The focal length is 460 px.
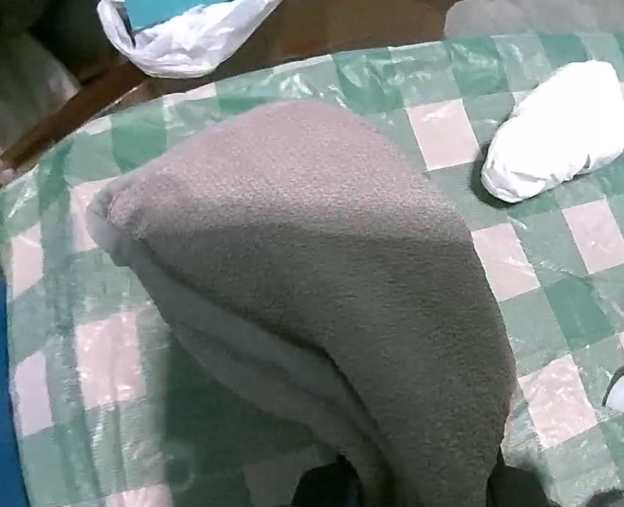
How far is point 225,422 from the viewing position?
0.539 feet

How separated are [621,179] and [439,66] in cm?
11.5

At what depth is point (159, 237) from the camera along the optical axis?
4.65 inches

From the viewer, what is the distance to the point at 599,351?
171mm

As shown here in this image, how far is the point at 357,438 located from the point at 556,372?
4.84 inches

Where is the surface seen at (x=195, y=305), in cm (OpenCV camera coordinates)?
(-2.9, 1.2, 10.8)

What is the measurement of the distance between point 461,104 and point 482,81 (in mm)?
19

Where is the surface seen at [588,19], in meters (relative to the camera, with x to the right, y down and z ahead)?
(0.564, -0.550, 0.777)

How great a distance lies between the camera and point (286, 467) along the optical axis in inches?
6.23

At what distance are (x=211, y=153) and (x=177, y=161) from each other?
0.036 ft

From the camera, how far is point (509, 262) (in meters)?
0.190

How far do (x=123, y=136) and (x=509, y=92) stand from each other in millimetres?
198

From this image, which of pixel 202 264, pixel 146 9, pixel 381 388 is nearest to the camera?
pixel 381 388

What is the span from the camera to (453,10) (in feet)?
2.594

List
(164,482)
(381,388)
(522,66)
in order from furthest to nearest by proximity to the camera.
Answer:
(522,66)
(164,482)
(381,388)

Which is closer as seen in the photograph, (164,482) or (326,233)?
(326,233)

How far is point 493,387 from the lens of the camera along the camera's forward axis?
9.6 centimetres

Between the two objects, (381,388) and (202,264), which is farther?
(202,264)

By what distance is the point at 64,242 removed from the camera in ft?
0.637

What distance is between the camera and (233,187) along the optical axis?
0.411ft

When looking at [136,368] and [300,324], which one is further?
[136,368]

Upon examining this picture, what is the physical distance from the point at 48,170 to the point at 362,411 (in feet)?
0.691

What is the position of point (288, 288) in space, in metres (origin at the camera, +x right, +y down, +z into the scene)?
(-0.005, 0.008, 0.099)
